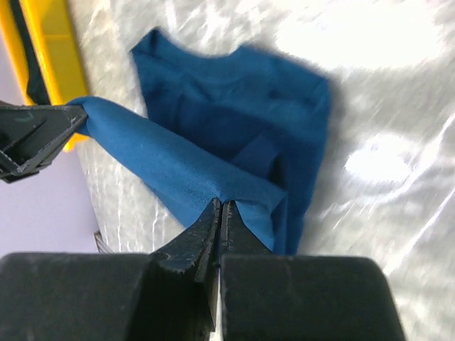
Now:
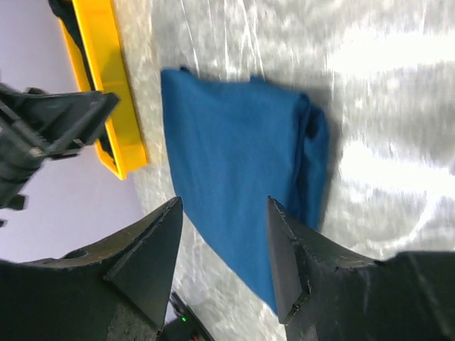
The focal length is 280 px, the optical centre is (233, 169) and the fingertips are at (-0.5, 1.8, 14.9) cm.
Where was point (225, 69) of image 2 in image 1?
[205, 22]
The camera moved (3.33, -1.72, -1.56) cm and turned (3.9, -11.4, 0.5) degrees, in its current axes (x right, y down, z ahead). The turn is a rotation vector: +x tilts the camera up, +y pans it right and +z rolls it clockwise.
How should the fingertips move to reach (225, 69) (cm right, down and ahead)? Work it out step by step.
Match in image 1: (205, 22)
Lens distortion: small
Corrected for the turn = (205, 22) rotated by (-3.9, 11.4, -0.5) degrees = (260, 46)
Parallax in x = 260 - 225 = 35 px
Pixels from centre = 260 - 233 = 27 px
Depth = (focal length * move right - pixels from centre * move ahead) / parallax = (280 * 3.33 - 27 * (-1.56)) / 35 = (932.4 - (-42.12)) / 35 = 974.52 / 35 = 27.8 cm
Right of the camera = (x - centre x) * depth / focal length = (225 - 233) * 27.8 / 280 = -0.8 cm
Down from the camera = (y - centre y) * depth / focal length = (69 - 169) * 27.8 / 280 = -9.9 cm
Offset = (right, down, depth) - fingertips = (-0.8, -9.9, 27.8) - (-0.5, 1.8, 14.9) = (-0.3, -11.7, 12.9) cm
If I closed now, would that point be between the fingertips? no
